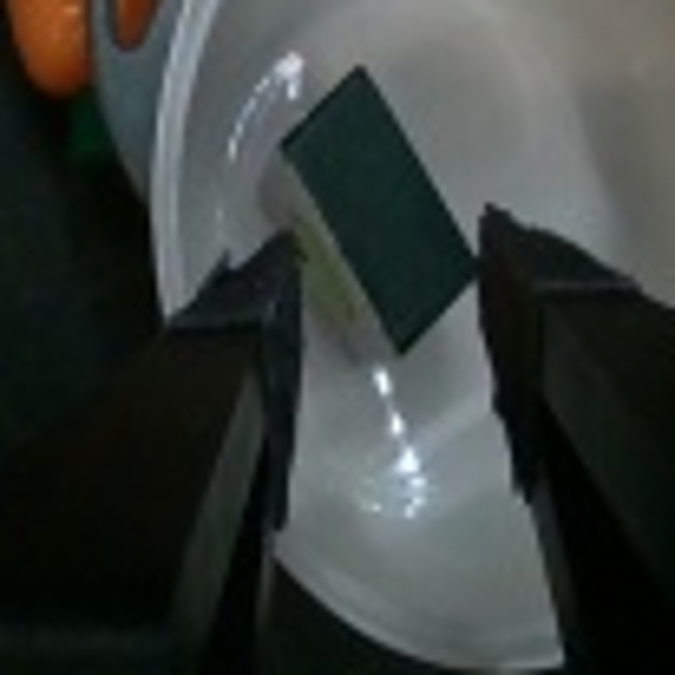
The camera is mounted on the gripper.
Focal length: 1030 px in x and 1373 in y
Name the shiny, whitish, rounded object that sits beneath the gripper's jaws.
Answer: A bowl
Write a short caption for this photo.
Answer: Gripper reaching for a dark block in a white bowl
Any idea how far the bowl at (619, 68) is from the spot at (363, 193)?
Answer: 2.2 inches
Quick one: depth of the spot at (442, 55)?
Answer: 7.8 inches
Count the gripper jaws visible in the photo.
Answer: Two
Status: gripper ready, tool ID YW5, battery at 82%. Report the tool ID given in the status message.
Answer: YW5
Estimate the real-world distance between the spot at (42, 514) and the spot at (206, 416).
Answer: 0.7 inches
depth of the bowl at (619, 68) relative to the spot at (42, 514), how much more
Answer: 4.3 inches
